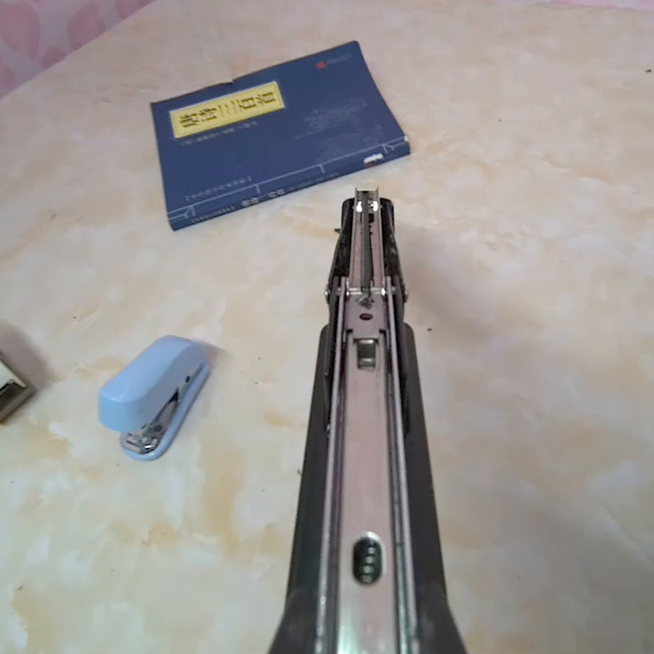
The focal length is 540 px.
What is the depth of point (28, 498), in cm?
27.6
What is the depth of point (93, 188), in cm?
44.0
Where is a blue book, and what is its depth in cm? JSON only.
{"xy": [256, 137], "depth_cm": 42.4}
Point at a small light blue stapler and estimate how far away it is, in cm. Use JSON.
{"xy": [150, 396], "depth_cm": 26.4}
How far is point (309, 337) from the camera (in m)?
0.312
